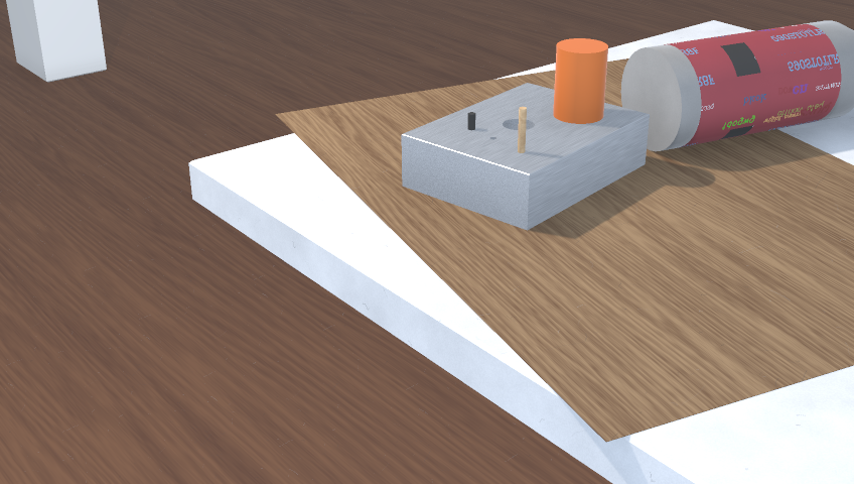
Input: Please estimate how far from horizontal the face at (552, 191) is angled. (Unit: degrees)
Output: 90°
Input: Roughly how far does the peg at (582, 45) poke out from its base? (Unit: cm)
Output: 4 centimetres
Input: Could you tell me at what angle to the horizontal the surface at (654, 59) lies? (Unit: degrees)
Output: 90°
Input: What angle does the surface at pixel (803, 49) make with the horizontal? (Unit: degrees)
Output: 39°
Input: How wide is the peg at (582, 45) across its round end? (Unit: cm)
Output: 3 centimetres
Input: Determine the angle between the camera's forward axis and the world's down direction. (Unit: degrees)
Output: 63°
